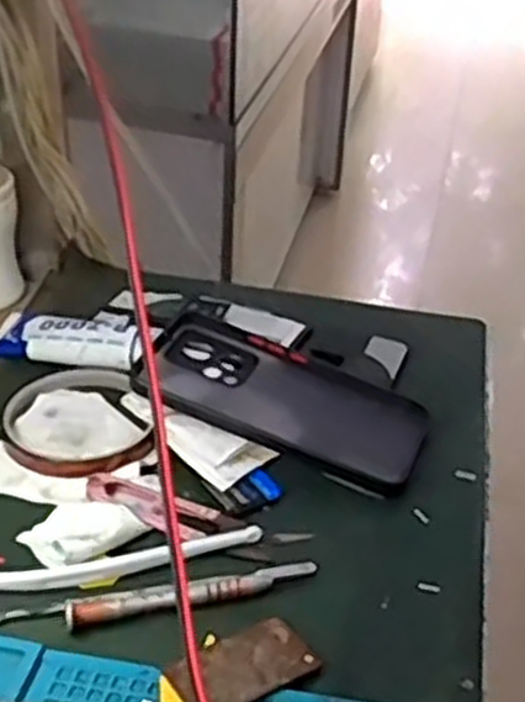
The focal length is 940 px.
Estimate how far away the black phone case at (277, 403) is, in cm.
53.6
